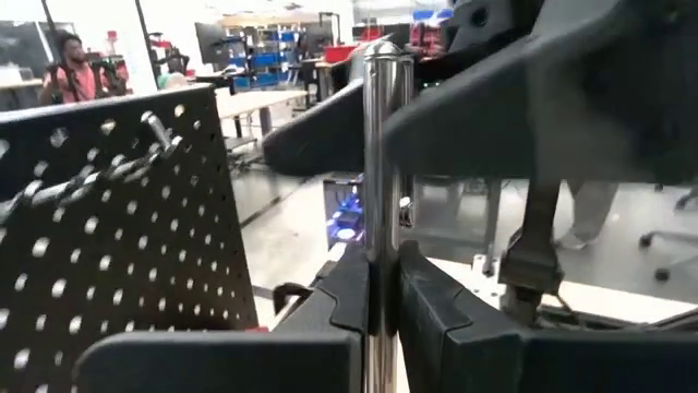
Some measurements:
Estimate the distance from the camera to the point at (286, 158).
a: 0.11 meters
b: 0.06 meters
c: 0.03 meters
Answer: a
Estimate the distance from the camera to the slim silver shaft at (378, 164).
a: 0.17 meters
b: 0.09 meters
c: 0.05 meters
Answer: b
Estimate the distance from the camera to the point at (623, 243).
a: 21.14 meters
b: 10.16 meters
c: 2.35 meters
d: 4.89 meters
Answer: c
